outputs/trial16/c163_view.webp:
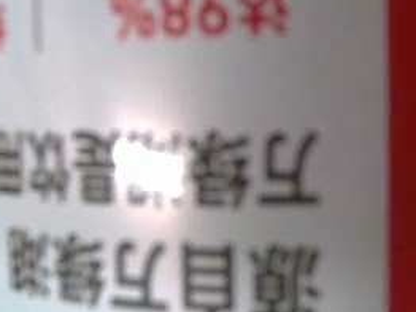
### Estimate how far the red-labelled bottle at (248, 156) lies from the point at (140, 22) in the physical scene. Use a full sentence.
Measured in 3D, the distance from the point at (140, 22) to the red-labelled bottle at (248, 156) is 0.013 meters.

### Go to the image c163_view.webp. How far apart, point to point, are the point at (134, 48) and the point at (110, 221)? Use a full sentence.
The estimated distance from the point at (110, 221) to the point at (134, 48) is 0.014 meters.

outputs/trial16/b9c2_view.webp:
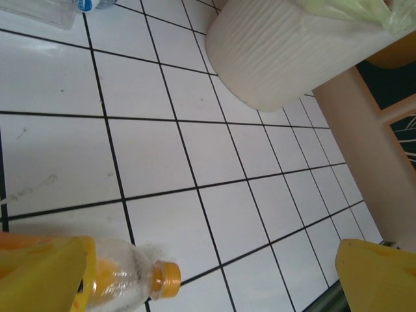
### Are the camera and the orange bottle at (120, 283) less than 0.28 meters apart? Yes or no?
yes

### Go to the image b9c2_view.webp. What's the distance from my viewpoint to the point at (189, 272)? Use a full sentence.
The depth of the point at (189, 272) is 0.281 meters.

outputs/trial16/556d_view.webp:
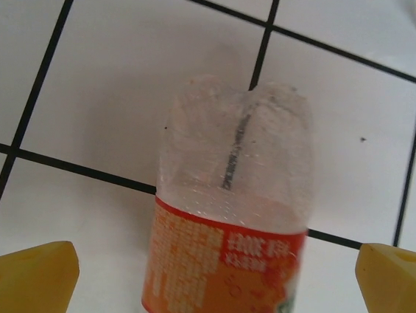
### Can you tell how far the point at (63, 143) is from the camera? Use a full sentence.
The camera is separated from the point at (63, 143) by 0.137 meters.

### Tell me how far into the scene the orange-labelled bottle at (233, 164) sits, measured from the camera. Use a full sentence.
The distance from the camera to the orange-labelled bottle at (233, 164) is 0.104 meters.

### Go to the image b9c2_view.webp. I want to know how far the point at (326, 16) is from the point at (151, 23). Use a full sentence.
A string stretched from the point at (326, 16) to the point at (151, 23) would measure 0.263 meters.

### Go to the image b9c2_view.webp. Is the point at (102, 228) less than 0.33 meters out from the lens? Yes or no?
yes

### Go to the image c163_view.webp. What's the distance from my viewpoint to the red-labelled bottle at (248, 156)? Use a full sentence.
Relative to the camera, the red-labelled bottle at (248, 156) sits at a depth of 0.049 meters.

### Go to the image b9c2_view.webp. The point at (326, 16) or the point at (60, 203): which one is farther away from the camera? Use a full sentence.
Of the point at (326, 16) and the point at (60, 203), the one sitting further away is the point at (326, 16).

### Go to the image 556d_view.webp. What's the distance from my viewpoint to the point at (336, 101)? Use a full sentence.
Measured from the camera, the point at (336, 101) is 0.157 meters away.

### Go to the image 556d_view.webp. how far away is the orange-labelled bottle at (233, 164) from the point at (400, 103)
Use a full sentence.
From the point at (400, 103) to the orange-labelled bottle at (233, 164) it is 0.121 meters.

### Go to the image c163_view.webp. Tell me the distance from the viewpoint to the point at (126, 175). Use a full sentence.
The depth at the point at (126, 175) is 0.051 meters.

